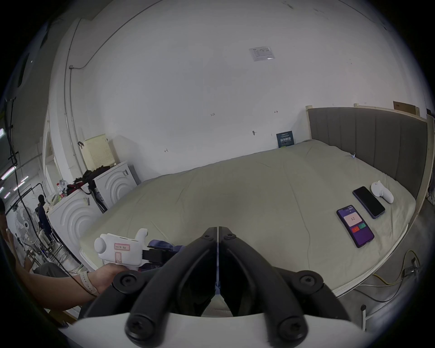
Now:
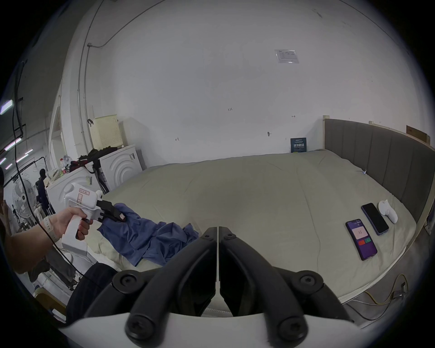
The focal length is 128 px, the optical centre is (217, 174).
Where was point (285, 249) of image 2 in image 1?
[273, 245]
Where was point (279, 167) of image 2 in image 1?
[266, 165]
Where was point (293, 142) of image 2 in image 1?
[279, 137]
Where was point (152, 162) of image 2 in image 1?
[146, 176]
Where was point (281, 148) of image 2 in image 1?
[268, 144]
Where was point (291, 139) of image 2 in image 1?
[277, 135]
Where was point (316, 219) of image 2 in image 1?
[304, 211]
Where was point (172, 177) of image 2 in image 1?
[165, 189]
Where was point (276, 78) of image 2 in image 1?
[254, 76]
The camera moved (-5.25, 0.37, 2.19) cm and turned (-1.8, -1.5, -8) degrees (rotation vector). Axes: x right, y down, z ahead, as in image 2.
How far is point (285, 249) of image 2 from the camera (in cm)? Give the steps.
In image 1: (273, 245)
Lens distortion: too large to triangulate
Depth ≈ 29.3 cm
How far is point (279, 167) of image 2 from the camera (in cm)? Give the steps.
In image 1: (266, 165)
Lens distortion: small
Without the rotation = (266, 165) rotated by (1.8, 1.5, 8) degrees = (271, 168)
Parallax in x = 271 − 279 = -8 px, too small to triangulate
Depth ≈ 78.9 cm
